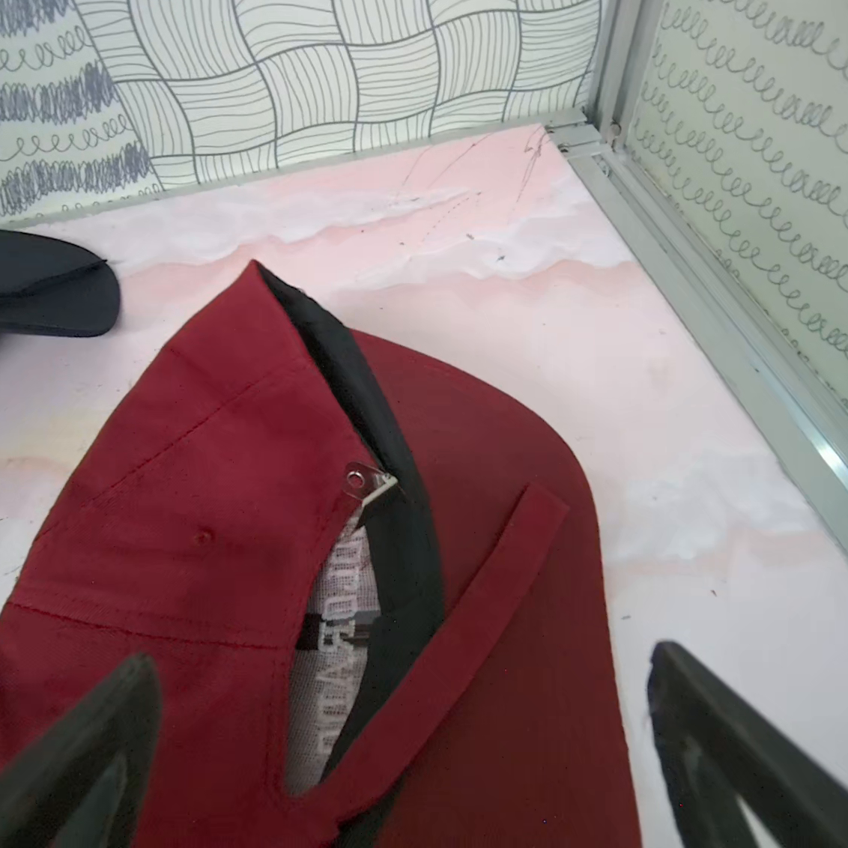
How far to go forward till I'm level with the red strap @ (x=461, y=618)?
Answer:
64 mm forward.
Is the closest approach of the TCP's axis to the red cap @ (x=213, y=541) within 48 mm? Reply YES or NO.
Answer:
NO.
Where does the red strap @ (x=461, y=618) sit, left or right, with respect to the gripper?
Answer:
Should be right.
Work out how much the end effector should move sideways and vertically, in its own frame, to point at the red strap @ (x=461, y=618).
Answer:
The in-plane displacement from the gripper axis to the red strap @ (x=461, y=618) amounts to 22 mm right and 61 mm down.
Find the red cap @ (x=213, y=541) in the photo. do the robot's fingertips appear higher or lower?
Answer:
The robot's fingertips are lower in the photo.
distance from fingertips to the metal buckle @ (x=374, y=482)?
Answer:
About 106 mm from the metal buckle @ (x=374, y=482).
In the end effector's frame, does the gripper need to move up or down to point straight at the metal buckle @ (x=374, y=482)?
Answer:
In the gripper frame, the vertical direction toward the metal buckle @ (x=374, y=482) is down.
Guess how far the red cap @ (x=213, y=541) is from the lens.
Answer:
The red cap @ (x=213, y=541) sits about 197 mm away.
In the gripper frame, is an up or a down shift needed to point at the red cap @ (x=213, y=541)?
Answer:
For pointing at the red cap @ (x=213, y=541), the required vertical shift in gripper coordinates is down.
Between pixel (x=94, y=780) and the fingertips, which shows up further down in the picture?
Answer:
In the picture, pixel (x=94, y=780) appears further down.
